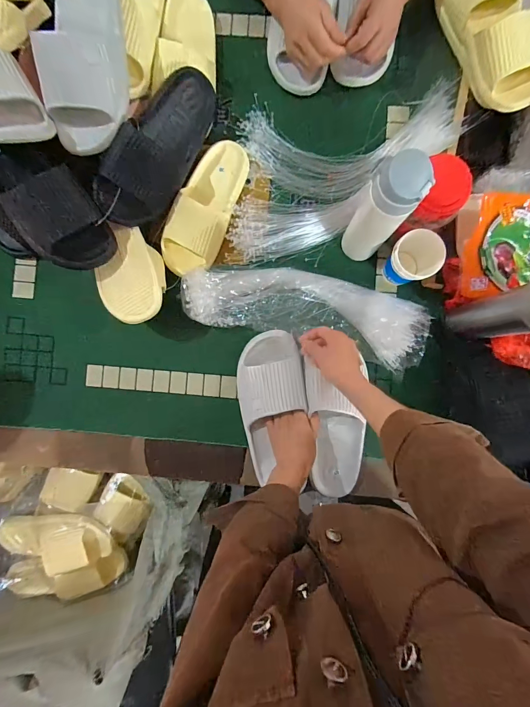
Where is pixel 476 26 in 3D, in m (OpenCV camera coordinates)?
(0.343, -0.530, 0.533)

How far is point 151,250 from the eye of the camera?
0.545 m

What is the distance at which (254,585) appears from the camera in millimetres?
303

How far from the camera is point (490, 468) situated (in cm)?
28.2

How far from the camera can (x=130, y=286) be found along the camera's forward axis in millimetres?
522

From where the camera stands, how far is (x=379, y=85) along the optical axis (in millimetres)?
617

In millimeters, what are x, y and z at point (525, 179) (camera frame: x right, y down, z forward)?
(419, -281, 528)

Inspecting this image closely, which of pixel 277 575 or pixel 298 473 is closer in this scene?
pixel 277 575

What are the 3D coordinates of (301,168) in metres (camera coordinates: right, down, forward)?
(0.068, -0.340, 0.603)

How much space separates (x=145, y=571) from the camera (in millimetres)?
648

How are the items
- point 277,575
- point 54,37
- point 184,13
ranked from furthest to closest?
point 184,13 > point 54,37 > point 277,575

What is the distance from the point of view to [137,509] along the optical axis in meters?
0.701

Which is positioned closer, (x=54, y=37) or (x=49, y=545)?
(x=54, y=37)

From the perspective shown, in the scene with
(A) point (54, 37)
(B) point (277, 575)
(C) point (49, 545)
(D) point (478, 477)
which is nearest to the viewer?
(D) point (478, 477)

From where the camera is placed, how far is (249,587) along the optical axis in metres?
0.298

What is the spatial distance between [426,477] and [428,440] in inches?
1.40

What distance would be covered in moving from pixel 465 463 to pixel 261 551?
217 mm

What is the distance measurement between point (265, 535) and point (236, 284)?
37.7cm

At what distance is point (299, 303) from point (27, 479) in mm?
714

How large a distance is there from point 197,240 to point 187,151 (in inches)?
5.83

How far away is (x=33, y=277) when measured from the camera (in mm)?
622

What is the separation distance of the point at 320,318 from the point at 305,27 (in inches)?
18.50

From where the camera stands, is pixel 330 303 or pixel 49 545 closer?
pixel 330 303
